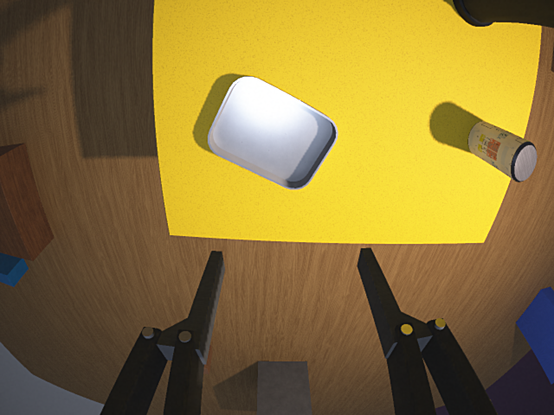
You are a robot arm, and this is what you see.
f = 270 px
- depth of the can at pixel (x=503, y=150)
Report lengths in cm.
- 29.2 centimeters
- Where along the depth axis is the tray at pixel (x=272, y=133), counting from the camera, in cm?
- 37.7 centimeters
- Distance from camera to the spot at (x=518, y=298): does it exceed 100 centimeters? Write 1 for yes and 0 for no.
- 1
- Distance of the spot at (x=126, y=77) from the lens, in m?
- 0.847 meters
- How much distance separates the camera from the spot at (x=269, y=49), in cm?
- 32.0 centimeters
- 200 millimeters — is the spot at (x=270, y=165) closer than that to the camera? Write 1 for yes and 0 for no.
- 0
